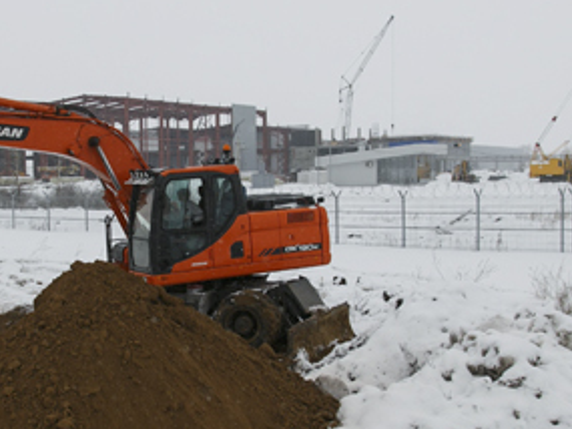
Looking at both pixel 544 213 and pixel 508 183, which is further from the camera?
pixel 508 183

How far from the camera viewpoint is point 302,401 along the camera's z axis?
6.22 meters

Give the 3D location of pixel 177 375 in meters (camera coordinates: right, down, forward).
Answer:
(-0.85, 1.25, 5.26)

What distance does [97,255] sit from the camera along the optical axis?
2050 cm

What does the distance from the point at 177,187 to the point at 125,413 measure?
17.4 feet

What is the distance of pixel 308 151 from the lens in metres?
70.3

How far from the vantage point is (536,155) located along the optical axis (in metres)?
71.3

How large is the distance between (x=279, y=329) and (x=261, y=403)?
354 cm

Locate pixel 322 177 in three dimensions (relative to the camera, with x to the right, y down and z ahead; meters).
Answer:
(2.79, -3.11, 58.16)

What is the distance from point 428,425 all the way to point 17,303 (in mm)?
9454

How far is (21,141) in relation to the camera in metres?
9.78

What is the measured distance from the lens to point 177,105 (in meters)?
53.8

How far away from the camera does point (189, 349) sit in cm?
577

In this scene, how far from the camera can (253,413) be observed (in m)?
5.53

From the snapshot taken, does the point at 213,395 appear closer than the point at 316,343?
Yes

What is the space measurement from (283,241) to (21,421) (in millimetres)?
6023

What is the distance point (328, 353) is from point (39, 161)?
54726mm

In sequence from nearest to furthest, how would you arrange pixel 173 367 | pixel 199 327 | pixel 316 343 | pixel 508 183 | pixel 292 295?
pixel 173 367
pixel 199 327
pixel 316 343
pixel 292 295
pixel 508 183

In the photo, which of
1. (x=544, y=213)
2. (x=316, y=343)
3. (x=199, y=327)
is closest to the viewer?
(x=199, y=327)

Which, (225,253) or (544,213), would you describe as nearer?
(225,253)

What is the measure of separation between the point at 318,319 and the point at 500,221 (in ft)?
71.0

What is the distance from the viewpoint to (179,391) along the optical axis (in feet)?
16.7

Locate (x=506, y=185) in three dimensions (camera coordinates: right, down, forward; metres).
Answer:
(14.79, -2.01, 49.38)
